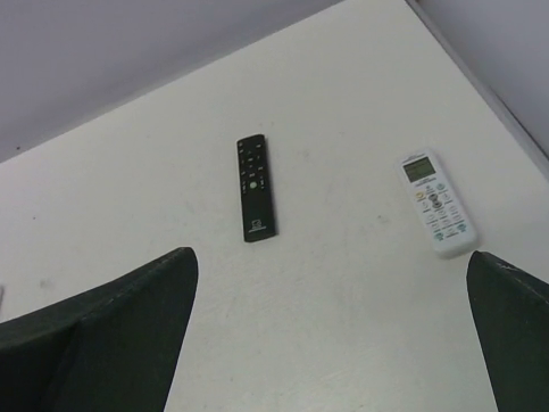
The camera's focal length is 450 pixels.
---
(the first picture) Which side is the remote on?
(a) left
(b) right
(b) right

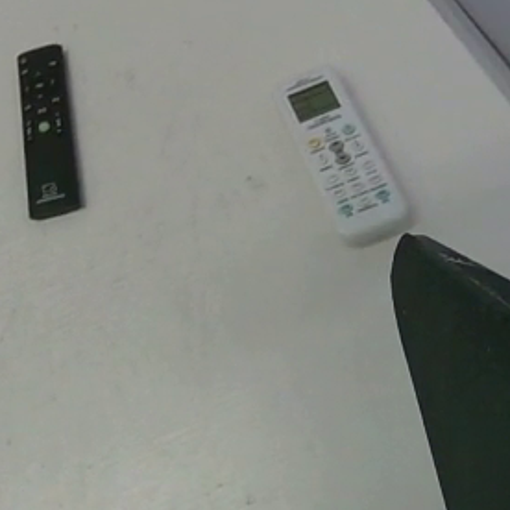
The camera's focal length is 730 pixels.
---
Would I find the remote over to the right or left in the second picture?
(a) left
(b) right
(b) right

